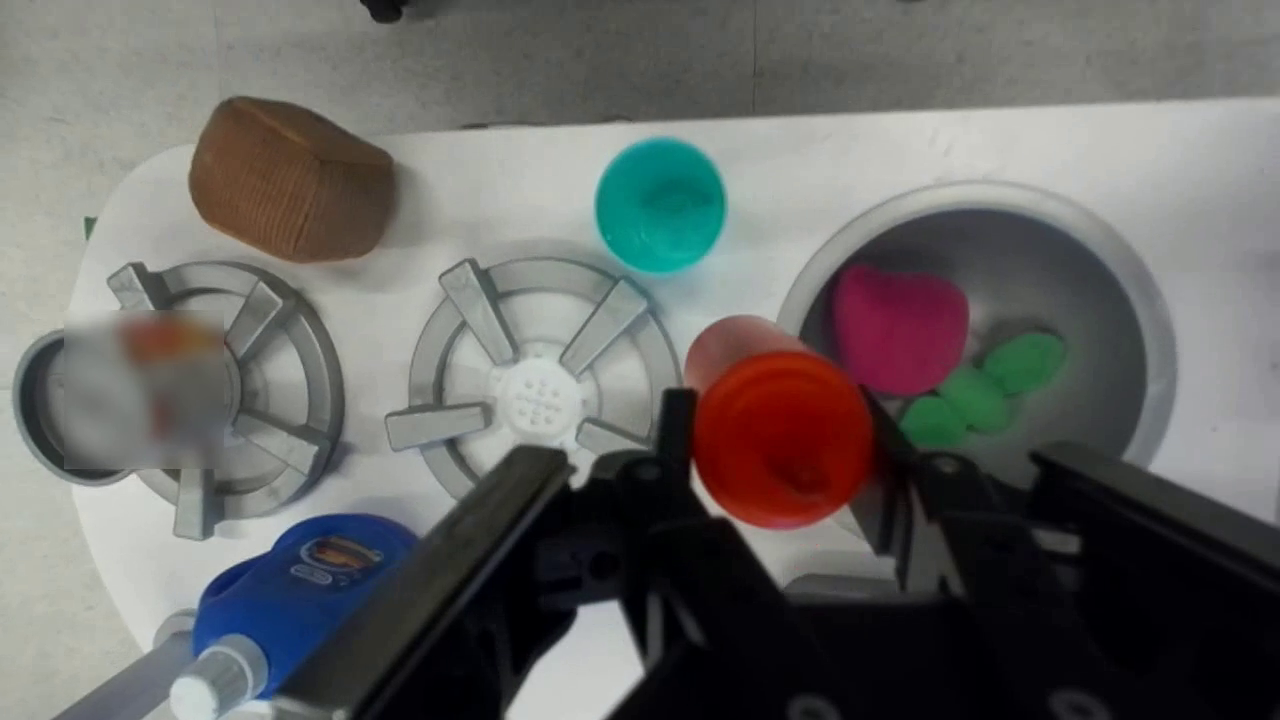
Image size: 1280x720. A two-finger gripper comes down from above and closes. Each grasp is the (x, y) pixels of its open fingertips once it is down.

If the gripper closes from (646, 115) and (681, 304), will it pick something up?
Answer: Yes

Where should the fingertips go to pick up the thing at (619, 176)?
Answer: [[625, 289], [712, 132]]

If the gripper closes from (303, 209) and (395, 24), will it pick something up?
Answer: No

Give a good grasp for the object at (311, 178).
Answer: [[258, 259], [329, 106]]

